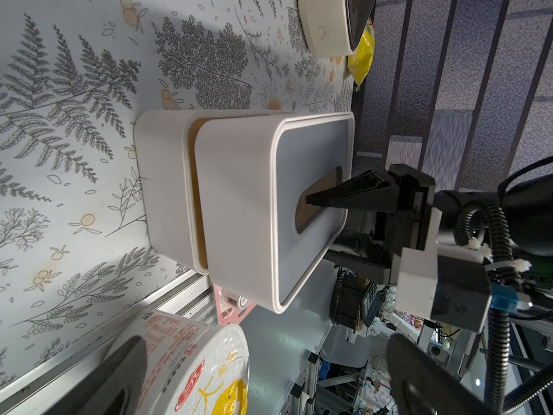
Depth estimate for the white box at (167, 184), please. Around 7.1 in.
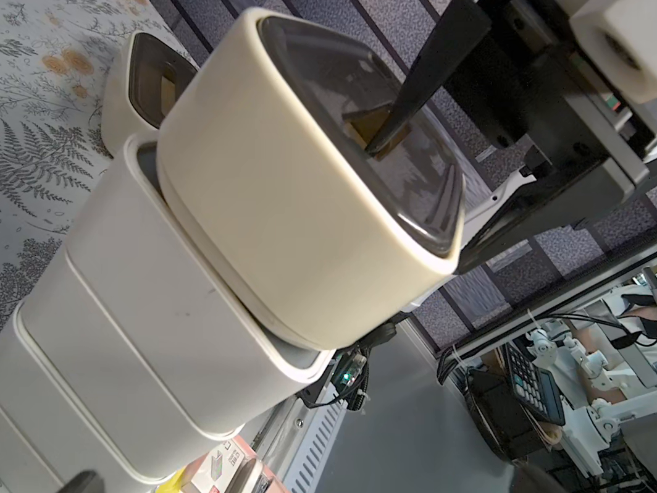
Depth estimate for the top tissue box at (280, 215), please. Around 5.3 in.
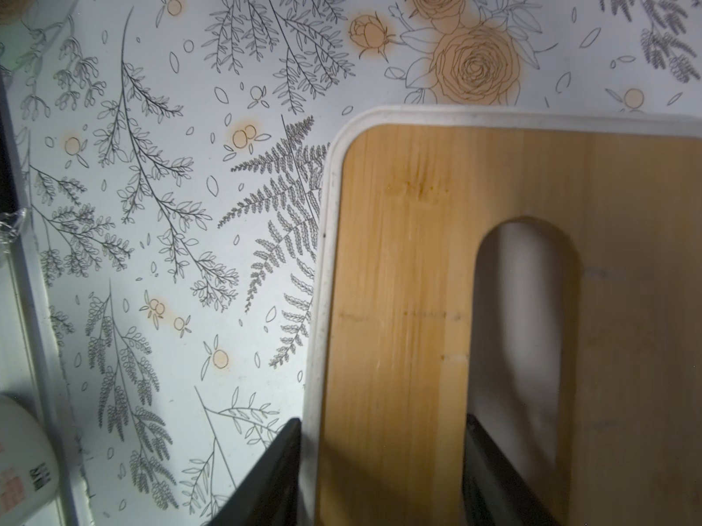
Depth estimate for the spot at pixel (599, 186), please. Around 3.0 in.
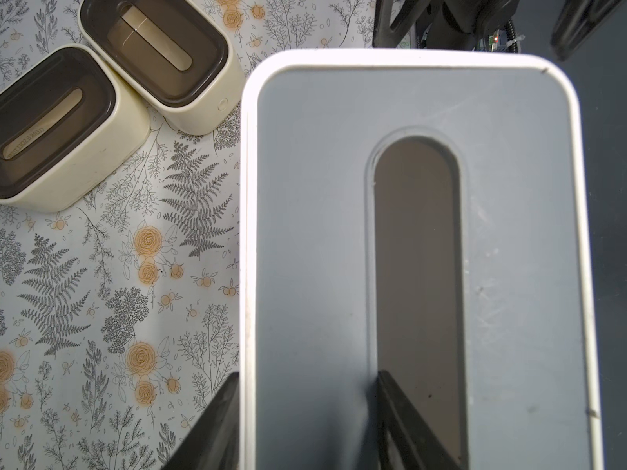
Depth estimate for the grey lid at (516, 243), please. Around 3.6 in.
